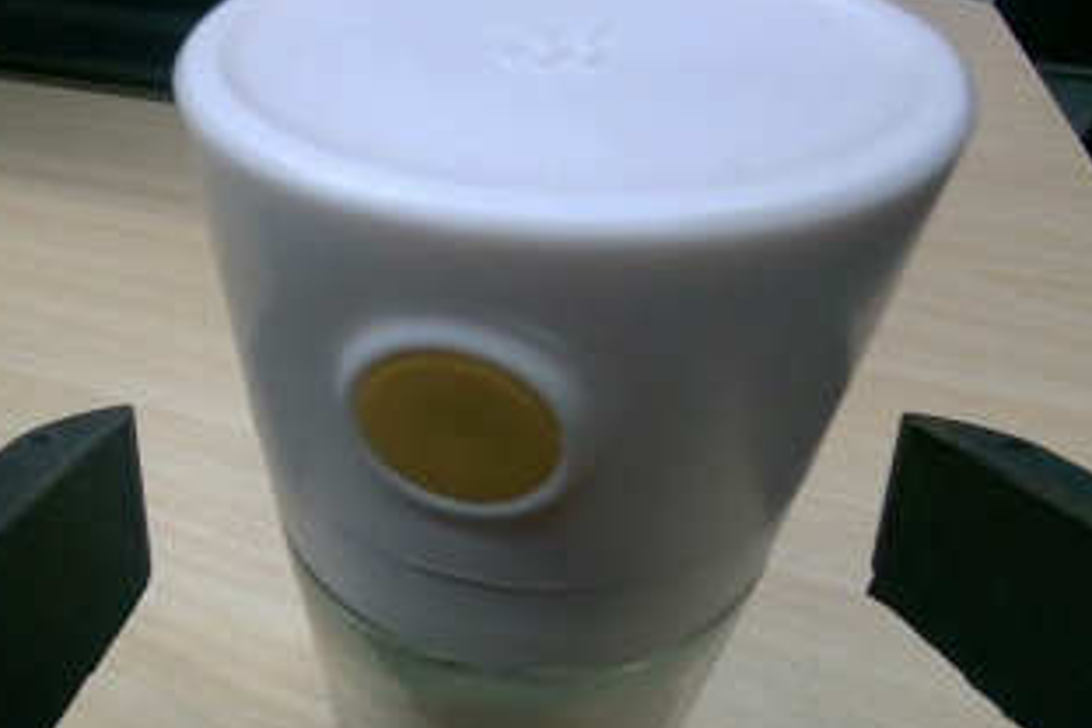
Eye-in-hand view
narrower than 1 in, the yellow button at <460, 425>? Yes.
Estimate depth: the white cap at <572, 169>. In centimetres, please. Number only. 4.3
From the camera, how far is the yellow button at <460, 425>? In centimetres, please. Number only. 4.6
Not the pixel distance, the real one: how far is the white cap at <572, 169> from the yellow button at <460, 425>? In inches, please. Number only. 0.6
